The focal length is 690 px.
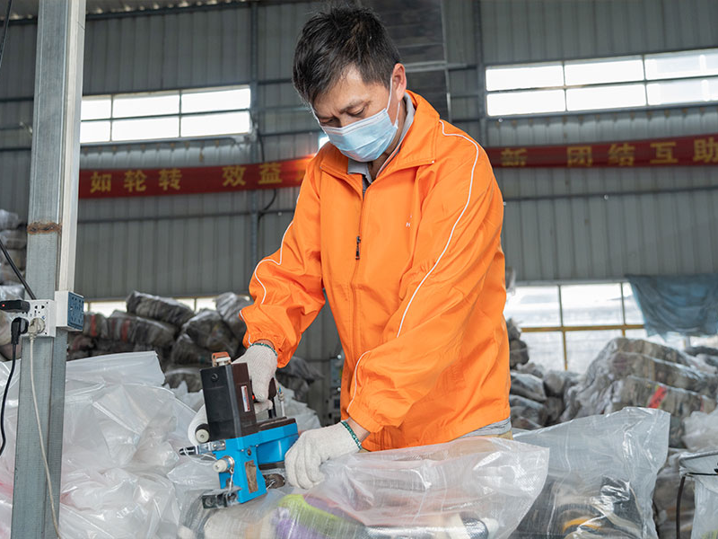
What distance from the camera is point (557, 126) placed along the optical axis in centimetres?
1001

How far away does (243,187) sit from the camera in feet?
32.7

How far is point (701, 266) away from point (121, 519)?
366 inches

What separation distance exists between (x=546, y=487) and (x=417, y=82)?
4.61 m

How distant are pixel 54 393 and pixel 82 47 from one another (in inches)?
35.6

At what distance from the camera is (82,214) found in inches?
414

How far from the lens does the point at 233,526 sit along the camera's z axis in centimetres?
124

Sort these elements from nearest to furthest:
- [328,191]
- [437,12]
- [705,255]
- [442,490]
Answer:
[442,490], [328,191], [437,12], [705,255]

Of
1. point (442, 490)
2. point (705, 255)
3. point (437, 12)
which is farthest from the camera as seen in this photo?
point (705, 255)

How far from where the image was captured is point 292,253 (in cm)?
179

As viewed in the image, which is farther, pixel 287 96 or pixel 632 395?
pixel 287 96

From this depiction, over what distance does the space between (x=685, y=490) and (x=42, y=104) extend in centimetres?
391

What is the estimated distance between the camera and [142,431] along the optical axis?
2159 mm

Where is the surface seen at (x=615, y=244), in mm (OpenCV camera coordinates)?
(3599, -347, 9631)

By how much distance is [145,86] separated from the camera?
10.8 meters

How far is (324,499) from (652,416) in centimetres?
79

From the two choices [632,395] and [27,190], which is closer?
[632,395]

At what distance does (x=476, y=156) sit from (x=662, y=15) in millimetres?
10111

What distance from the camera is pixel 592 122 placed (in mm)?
9932

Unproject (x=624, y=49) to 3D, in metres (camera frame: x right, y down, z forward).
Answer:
(3.90, -3.22, 10.07)

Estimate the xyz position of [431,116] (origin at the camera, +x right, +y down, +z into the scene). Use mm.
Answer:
(169, -358, 1614)

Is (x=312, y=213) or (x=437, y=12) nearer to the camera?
(x=312, y=213)

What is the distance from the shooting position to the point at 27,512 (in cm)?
161
